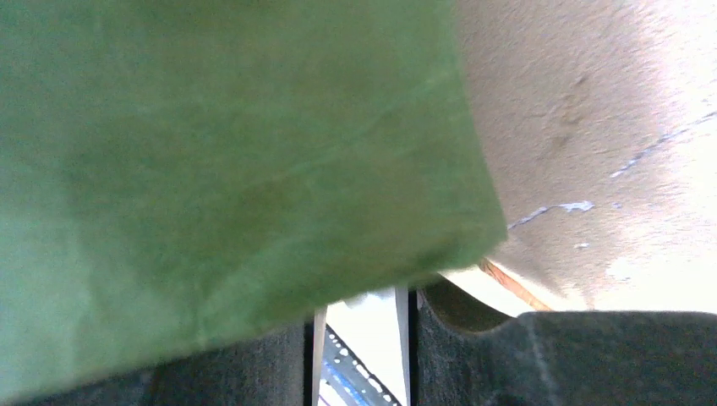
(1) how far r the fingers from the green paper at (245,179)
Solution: About 61 mm
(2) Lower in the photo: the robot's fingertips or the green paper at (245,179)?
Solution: The robot's fingertips
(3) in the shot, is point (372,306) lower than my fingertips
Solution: Yes
